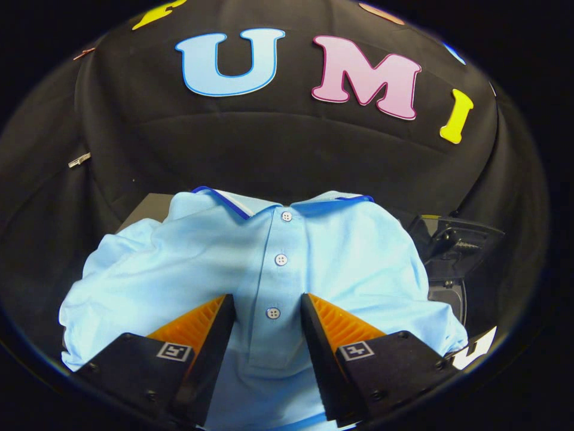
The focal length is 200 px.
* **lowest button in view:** yes
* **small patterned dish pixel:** not in this picture
